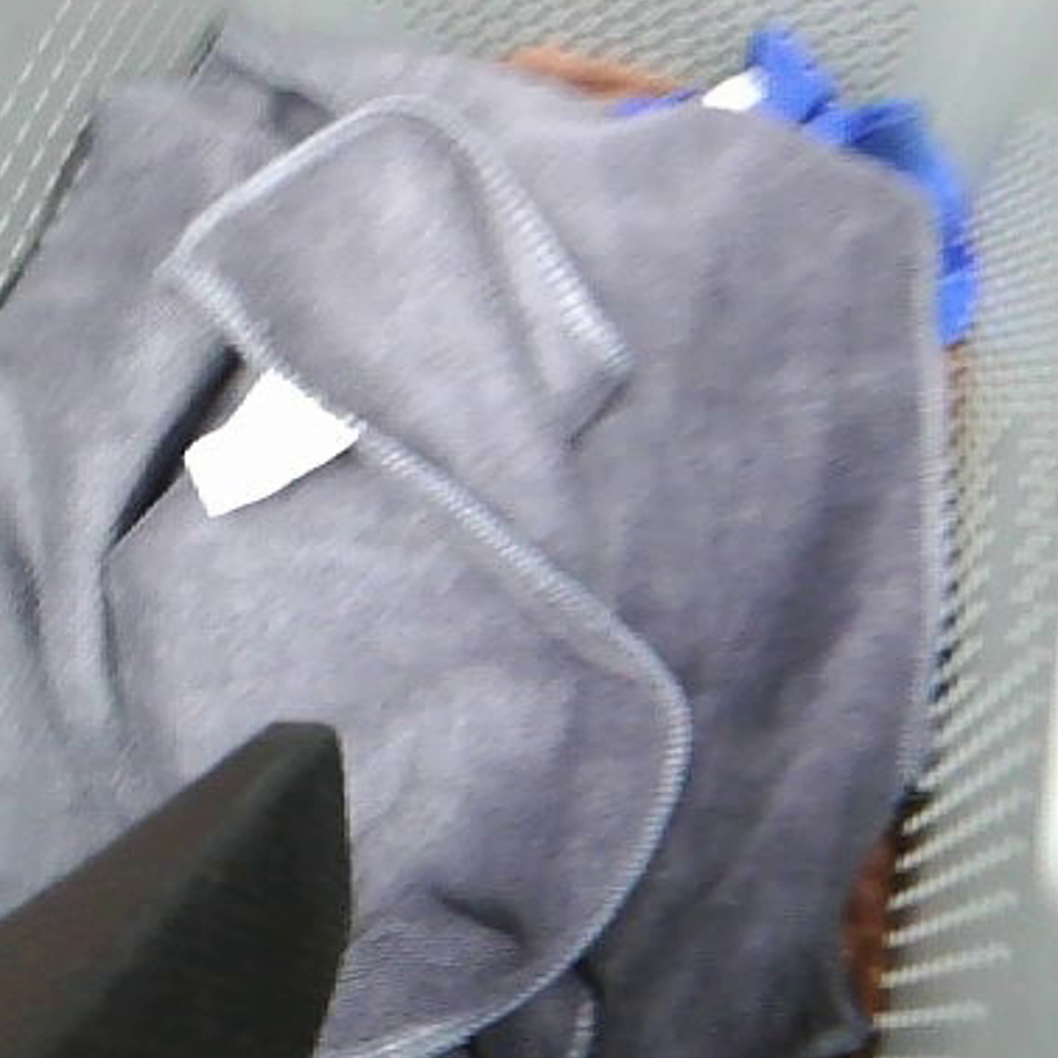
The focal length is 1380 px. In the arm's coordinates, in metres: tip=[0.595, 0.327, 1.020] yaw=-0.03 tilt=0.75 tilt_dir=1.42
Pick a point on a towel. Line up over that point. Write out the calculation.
Towel: at (407, 611)
Where the gripper would land: (609, 936)
Gap right in the picture: about -0.051 m
Gap up in the picture: about 0.074 m
Picture right, in the arm's axes = (cos(yaw), sin(yaw)) = (cos(-0.03), sin(-0.03)) = (1.000, -0.030)
Picture up, in the arm's axes = (-sin(yaw), cos(yaw)) = (0.030, 1.000)
Move = gap right * picture right + gap up * picture up = -0.051 * (1.000, -0.030) + 0.074 * (0.030, 1.000) = (-0.049, 0.076) m
Target = tip + move = (0.595, 0.327) + (-0.049, 0.076) = (0.546, 0.403) m
Length of the move = sqrt((-0.049)^2 + 0.076^2) = 0.090 m
Lined up before the move (within 0.02 m)? 0.090 >= 0.02, so no
